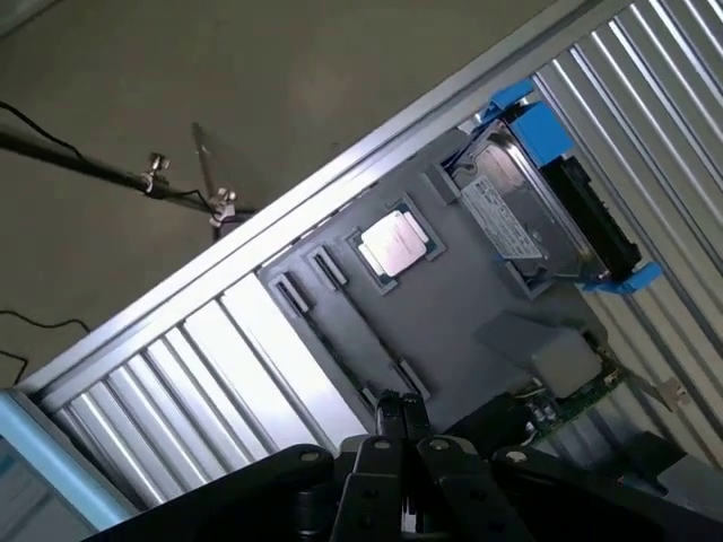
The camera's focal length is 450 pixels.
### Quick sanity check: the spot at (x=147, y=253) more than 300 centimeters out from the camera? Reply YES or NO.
NO

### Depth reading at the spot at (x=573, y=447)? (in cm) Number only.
37.1

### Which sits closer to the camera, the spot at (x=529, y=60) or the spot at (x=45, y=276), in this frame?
spot at (x=529, y=60)

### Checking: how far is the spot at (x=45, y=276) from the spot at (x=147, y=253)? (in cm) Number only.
29.3

